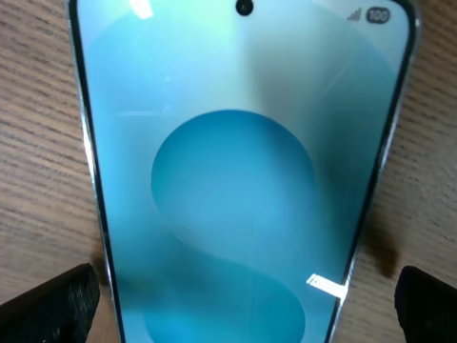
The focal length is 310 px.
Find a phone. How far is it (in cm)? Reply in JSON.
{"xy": [239, 91], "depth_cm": 6.9}
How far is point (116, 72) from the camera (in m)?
0.067
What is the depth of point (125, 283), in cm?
9.2
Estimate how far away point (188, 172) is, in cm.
7.6
